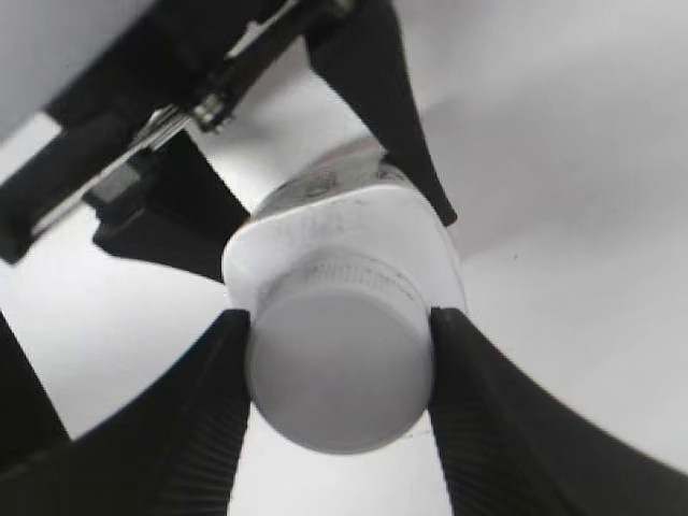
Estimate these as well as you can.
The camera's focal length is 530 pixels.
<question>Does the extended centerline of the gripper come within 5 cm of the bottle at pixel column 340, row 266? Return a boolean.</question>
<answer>true</answer>
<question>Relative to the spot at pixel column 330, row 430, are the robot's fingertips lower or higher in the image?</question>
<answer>higher</answer>
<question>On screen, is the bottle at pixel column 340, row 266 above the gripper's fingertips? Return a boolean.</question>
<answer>true</answer>
